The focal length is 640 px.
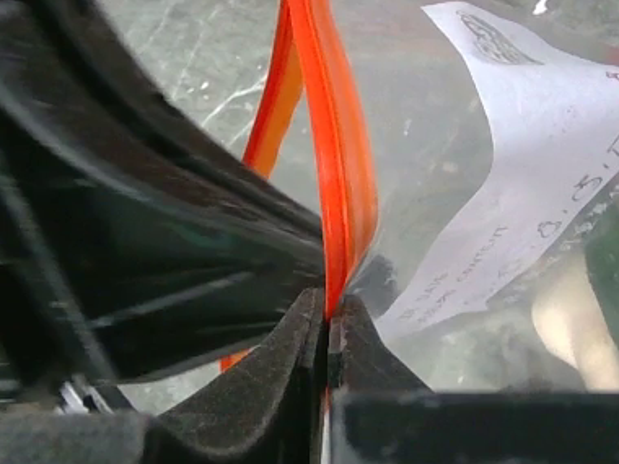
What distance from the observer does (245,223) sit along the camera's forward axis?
16.2 cm

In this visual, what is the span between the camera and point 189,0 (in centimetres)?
50.0

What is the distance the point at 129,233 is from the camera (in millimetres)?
158

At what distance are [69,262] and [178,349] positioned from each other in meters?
0.04

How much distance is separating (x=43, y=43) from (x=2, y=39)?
1.1 centimetres

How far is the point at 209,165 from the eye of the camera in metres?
0.17

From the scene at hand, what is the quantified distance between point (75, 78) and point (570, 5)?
29.0 centimetres

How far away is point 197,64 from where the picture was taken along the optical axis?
0.48 meters

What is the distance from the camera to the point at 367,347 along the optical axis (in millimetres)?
106

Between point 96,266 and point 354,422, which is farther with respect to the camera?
point 96,266

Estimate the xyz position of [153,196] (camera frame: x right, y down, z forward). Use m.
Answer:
(-0.035, -0.008, 0.150)

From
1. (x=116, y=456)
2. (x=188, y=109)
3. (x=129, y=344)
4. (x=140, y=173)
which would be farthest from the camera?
(x=188, y=109)

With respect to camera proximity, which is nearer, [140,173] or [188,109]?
[140,173]

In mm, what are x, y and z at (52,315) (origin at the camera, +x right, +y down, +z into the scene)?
(-63, 21, 163)

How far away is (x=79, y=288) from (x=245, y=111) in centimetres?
30.5

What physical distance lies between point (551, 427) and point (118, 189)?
12.6 centimetres

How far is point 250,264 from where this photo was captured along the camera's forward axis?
16.6 cm

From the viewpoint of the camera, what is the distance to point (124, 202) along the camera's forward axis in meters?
0.15

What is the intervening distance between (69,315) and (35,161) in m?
0.04

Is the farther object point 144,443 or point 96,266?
point 96,266

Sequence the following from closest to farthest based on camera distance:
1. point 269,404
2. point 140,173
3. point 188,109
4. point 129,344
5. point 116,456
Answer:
point 116,456
point 269,404
point 140,173
point 129,344
point 188,109

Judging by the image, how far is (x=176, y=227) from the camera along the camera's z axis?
6.20 inches

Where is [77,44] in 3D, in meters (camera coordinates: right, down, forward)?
(-0.054, -0.044, 0.153)
